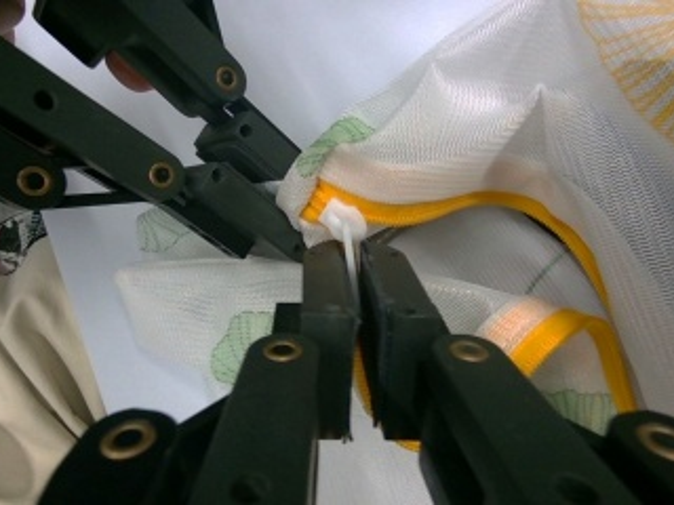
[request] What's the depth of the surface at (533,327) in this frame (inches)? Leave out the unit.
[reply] 3.8
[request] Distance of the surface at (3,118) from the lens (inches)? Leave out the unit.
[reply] 3.0
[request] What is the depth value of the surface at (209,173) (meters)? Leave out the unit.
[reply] 0.098
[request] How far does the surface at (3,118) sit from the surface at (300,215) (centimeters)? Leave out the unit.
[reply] 5.9
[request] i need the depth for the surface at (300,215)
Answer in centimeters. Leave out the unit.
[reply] 10.3
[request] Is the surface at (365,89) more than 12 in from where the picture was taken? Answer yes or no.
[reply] No.
